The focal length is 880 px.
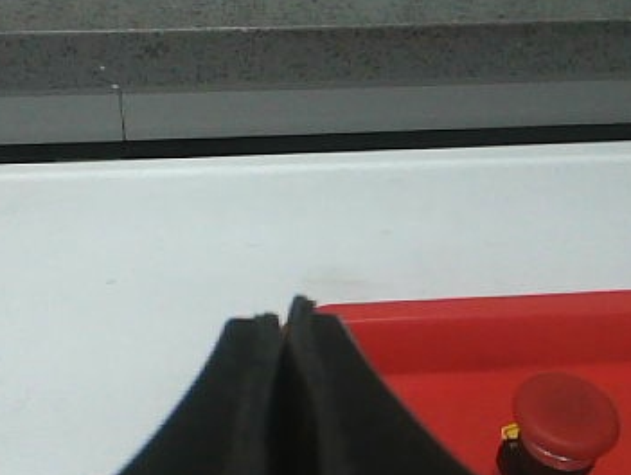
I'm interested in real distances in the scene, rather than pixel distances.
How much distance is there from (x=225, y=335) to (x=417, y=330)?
0.33 m

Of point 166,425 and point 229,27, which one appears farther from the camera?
point 229,27

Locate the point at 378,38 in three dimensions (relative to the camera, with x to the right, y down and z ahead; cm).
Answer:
(3.9, -12.1, 53.3)

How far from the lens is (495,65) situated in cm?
55.4

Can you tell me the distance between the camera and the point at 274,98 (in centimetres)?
56.8

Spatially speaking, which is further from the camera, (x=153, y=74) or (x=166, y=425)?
(x=153, y=74)

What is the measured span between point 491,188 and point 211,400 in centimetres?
49.2

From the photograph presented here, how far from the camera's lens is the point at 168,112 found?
22.33 inches

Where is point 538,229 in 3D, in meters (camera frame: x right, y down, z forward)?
(0.134, -0.005, 0.537)

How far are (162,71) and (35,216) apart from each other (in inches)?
4.63

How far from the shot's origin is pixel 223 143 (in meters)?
0.59

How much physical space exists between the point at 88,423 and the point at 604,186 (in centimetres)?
34.9

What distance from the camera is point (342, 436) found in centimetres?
8.5

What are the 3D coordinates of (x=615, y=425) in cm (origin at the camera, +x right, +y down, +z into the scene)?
(10.8, 6.7, 33.2)

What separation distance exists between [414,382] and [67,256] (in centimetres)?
21.0

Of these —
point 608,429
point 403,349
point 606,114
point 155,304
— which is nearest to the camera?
point 608,429

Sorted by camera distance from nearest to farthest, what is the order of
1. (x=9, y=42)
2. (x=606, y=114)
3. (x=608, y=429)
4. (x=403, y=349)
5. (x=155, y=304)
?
(x=608, y=429), (x=403, y=349), (x=155, y=304), (x=9, y=42), (x=606, y=114)

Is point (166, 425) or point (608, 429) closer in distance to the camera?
point (166, 425)

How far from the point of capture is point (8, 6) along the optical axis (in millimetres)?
534

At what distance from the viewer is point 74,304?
47.6 cm

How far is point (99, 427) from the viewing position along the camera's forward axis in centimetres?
41.7

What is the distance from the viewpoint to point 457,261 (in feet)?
1.68

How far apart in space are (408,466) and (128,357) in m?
0.39
